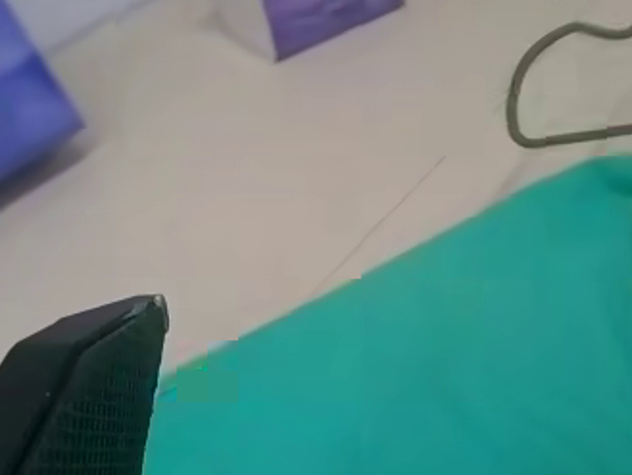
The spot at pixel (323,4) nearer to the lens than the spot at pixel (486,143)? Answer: no
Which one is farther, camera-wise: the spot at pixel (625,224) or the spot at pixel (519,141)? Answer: Looks like the spot at pixel (519,141).
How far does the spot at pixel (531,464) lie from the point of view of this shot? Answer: It's about 23.5cm away.
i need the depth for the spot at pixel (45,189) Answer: Depth: 46.7cm.
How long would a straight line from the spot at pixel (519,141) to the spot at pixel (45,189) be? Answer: I'd say 28.0cm.
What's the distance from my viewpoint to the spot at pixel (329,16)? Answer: Estimated at 55.9cm.
